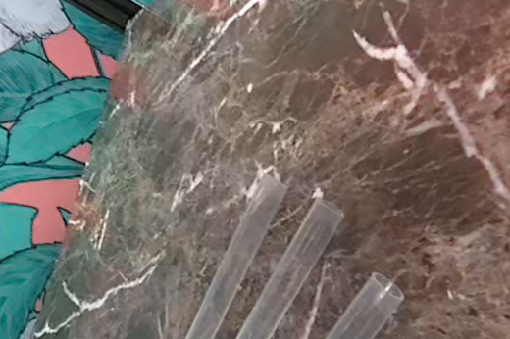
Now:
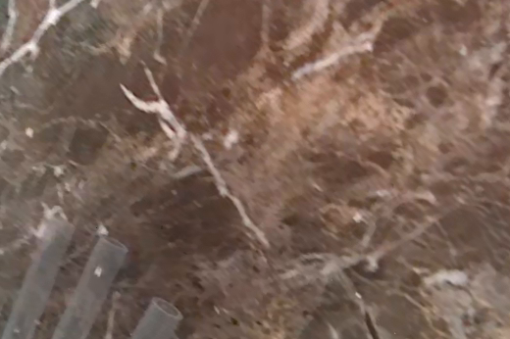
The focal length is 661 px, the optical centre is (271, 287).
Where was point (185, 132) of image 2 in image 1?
[427, 81]
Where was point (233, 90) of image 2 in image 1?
[495, 28]
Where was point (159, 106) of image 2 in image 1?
[396, 52]
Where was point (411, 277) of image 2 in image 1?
out of view
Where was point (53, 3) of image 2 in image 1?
out of view
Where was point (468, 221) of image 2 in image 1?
out of view
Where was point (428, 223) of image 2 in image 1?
out of view
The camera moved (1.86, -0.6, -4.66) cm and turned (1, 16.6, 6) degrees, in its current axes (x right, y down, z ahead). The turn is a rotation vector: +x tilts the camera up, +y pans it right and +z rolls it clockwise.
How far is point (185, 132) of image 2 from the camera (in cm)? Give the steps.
Same point in image 1: (427, 81)
Lens distortion: small, but non-square pixels can throw off triangulation
Estimated depth ≈ 34.0 cm
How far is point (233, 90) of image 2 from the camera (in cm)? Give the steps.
Same point in image 1: (495, 28)
Lens distortion: small, but non-square pixels can throw off triangulation
Estimated depth ≈ 32.3 cm
